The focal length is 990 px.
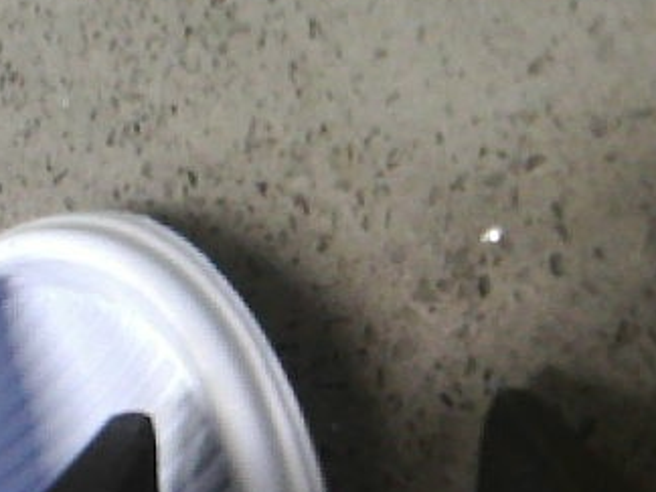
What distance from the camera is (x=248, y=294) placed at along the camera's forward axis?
6.21 inches

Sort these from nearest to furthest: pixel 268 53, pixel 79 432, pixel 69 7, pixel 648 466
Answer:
1. pixel 648 466
2. pixel 79 432
3. pixel 268 53
4. pixel 69 7

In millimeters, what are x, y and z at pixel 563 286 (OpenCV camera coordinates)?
(31, 5, 131)

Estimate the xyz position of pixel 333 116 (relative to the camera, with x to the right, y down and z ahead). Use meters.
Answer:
(0.001, -0.021, 0.157)

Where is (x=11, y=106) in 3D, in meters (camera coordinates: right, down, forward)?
(-0.064, -0.028, 0.199)

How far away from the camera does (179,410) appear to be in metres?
0.131

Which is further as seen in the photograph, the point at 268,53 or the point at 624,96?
the point at 268,53

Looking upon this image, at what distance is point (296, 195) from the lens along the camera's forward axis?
157 millimetres

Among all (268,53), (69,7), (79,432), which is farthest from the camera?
(69,7)

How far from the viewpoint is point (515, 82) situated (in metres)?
0.141

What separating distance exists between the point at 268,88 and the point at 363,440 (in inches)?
2.39

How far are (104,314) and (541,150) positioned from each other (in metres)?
0.067

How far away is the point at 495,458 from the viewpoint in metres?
0.108

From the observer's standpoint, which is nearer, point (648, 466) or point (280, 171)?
point (648, 466)

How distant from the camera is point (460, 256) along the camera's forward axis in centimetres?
14.0

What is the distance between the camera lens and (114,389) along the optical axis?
14.3 centimetres

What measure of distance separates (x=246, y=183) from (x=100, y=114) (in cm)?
3.9

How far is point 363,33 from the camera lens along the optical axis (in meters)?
0.157

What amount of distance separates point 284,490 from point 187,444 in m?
0.020

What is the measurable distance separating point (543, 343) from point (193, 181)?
0.225 feet

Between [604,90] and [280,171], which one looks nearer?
[604,90]

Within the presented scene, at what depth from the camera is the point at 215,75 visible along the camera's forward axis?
17.2 cm
